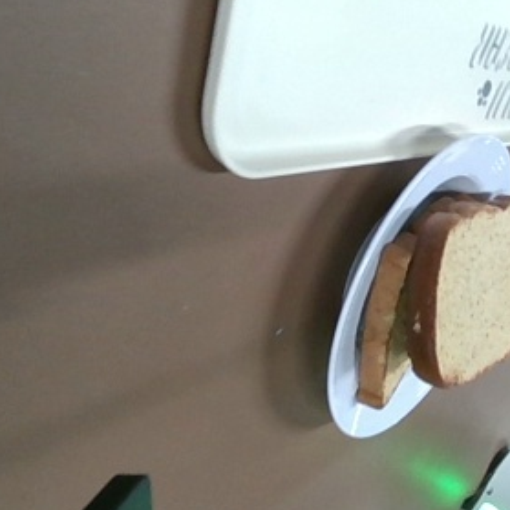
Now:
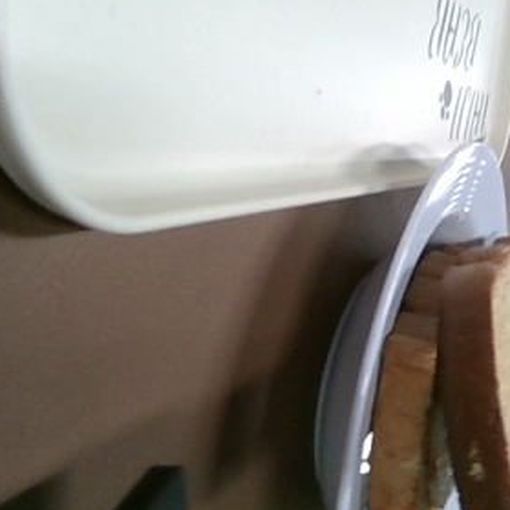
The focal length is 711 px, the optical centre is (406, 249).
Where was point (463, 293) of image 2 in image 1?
[433, 229]
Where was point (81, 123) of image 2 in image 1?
[241, 129]
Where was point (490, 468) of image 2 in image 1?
[424, 327]
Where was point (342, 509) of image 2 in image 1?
[340, 328]
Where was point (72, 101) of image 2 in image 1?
[239, 120]
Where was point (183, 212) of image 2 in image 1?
[279, 169]
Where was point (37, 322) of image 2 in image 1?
[211, 208]
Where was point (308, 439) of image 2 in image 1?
[338, 293]
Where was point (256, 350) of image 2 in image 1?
[312, 236]
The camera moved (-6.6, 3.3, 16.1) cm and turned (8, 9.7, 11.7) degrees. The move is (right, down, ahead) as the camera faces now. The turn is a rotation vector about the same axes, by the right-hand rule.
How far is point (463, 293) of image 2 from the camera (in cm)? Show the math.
Same point in image 1: (433, 229)
Lens distortion: small
Without the rotation = (433, 229) rotated by (-8, -9.7, -11.7) degrees = (318, 336)
Disparity in x = 318 - 463 = -145 px
Pixels from centre = 318 - 406 = -88 px
Depth = (focal length * move right - pixels from centre * move ahead) / disparity = (711 * (-6.6) - (-88) * 16.1) / (-145) = (-4692.6 - (-1416.8)) / (-145) = -3275.8 / (-145) = 22.6 cm
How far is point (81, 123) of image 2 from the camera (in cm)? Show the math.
Same point in image 1: (241, 129)
Lens distortion: small
Without the rotation = (241, 129) rotated by (-8, -9.7, -11.7) degrees = (99, 275)
Disparity in y = 275 - 123 = 152 px
Pixels from centre = 275 - 249 = 26 px
Depth = (focal length * move down - pixels from centre * move ahead) / disparity = (711 * 3.3 - 26 * 16.1) / 152 = (2346.3 - 418.6) / 152 = 1927.7 / 152 = 12.7 cm
